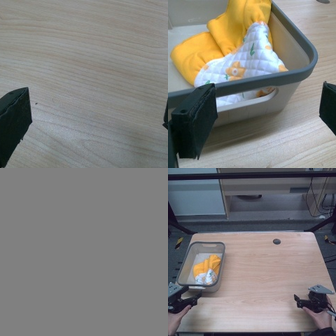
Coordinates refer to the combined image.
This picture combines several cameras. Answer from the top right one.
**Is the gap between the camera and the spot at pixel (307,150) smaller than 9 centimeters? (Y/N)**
N

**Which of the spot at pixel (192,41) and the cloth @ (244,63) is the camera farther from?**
spot at pixel (192,41)

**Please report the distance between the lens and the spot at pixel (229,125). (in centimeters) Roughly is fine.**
20

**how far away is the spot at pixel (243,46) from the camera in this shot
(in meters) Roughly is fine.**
0.20

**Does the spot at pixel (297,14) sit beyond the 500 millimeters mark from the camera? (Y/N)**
N

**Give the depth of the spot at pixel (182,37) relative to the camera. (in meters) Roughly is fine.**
0.30

